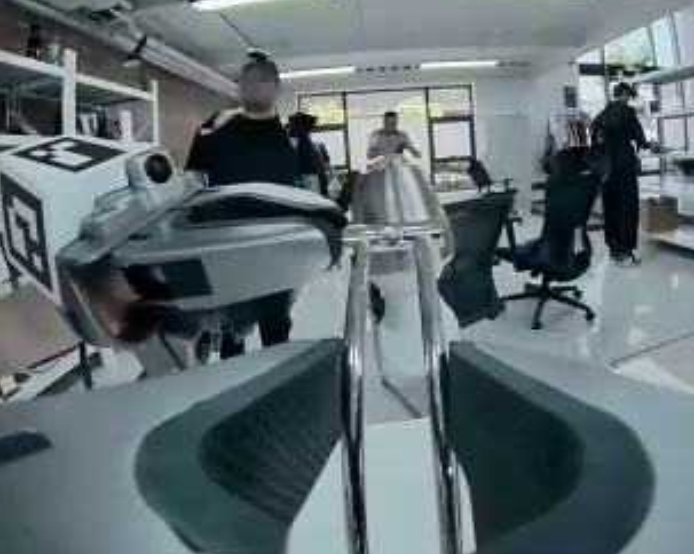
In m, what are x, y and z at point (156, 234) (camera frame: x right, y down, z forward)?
(-0.096, -0.017, 0.169)

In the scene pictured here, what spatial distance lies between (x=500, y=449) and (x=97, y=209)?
210 mm

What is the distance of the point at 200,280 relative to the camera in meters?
0.158

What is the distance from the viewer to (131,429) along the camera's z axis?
65mm

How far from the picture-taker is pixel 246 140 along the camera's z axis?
1384 millimetres

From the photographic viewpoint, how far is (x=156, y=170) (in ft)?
0.646

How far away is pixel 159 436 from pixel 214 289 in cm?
10.0

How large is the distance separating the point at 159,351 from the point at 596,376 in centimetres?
19.9

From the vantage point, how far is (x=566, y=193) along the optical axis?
1825 millimetres

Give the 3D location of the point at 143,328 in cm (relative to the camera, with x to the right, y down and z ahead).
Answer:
(-10.8, 3.2, 18.2)

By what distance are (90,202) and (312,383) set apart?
0.160 meters

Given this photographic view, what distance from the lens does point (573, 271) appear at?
1.981m

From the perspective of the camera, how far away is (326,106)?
404.9 centimetres

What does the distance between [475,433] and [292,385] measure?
0.055 m

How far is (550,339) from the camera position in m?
1.950

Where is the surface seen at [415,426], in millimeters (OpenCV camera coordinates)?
(109, 256, 588)

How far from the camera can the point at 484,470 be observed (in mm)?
99

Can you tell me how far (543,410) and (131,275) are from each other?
0.612 ft
